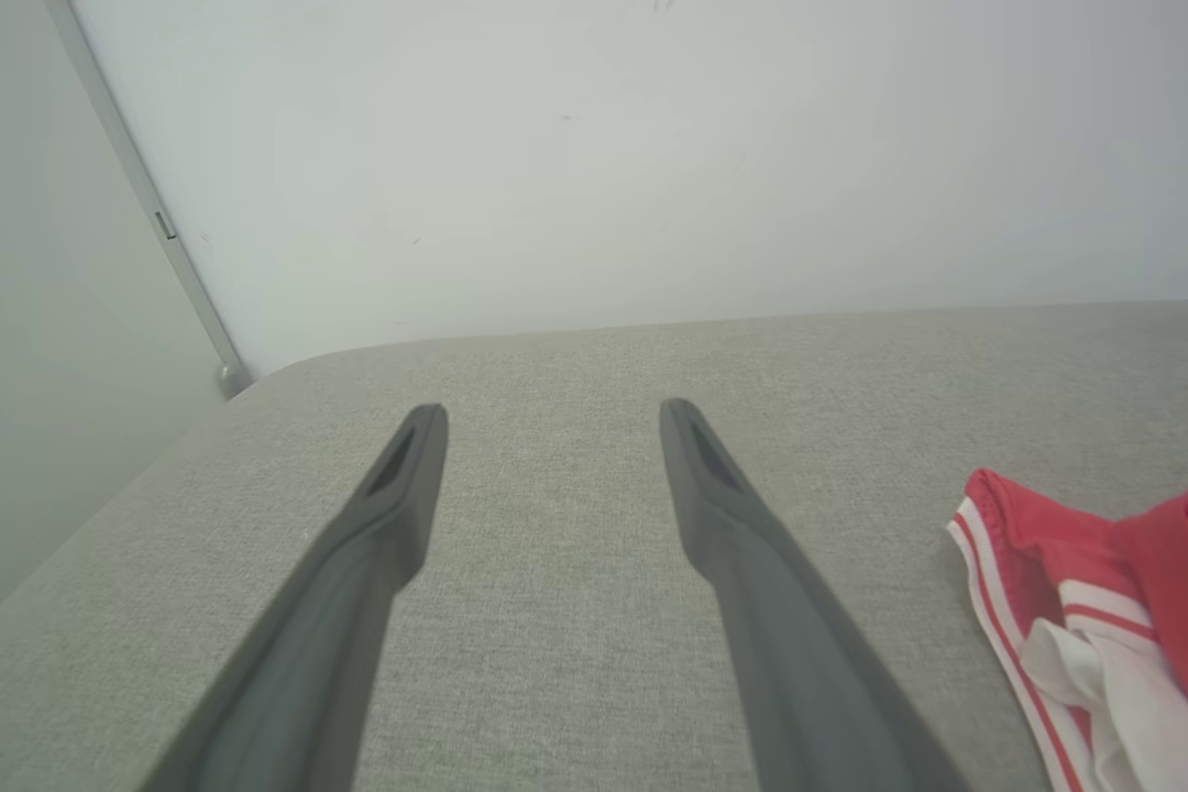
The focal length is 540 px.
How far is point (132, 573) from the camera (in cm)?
28.4
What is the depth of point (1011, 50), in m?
0.487
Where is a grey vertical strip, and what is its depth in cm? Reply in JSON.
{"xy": [103, 102], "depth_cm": 62.1}
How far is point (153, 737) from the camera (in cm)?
20.0
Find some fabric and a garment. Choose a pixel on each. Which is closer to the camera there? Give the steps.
Fabric: pixel (559, 685), depth ≈ 20.0 cm
Garment: pixel (1125, 738), depth ≈ 14.3 cm
Compare the depths: 14.3 < 20.0
Answer: garment
